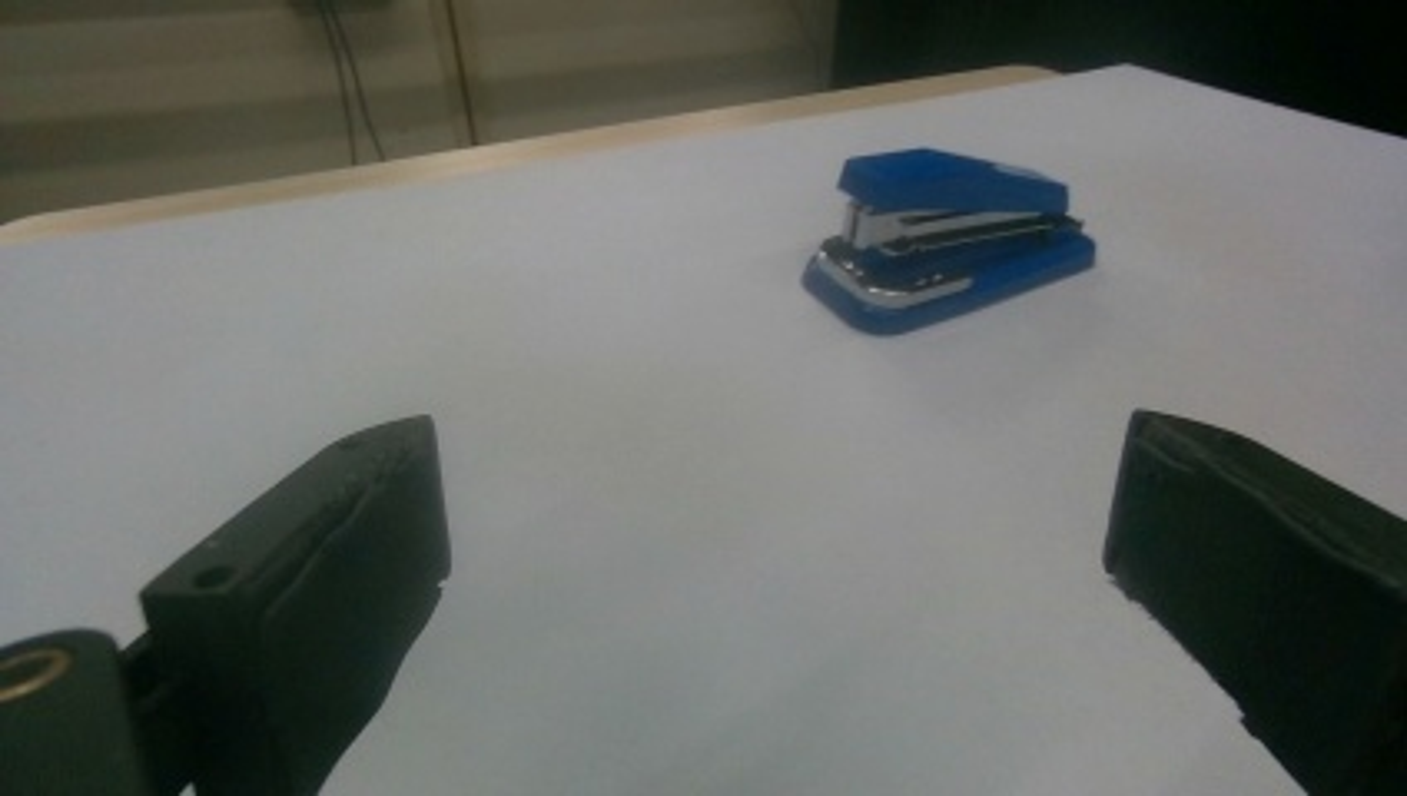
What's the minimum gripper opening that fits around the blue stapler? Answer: ~6.7 centimeters
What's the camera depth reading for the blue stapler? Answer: ~29.5 centimeters
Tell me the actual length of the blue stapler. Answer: ~11.4 centimeters
